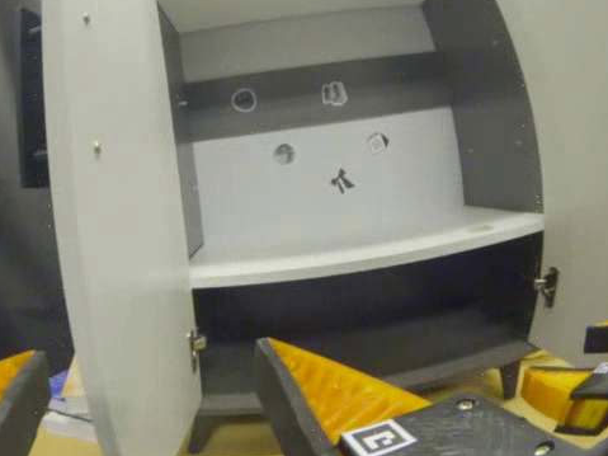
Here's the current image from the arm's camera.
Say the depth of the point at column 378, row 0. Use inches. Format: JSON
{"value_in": 24.5}
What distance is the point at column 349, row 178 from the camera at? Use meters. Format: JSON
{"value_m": 0.674}
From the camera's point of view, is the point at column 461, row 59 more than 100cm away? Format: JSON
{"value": false}
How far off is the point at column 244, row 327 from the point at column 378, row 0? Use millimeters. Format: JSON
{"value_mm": 683}
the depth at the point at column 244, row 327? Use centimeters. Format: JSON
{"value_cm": 68.9}
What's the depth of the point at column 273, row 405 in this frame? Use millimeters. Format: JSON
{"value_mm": 139}
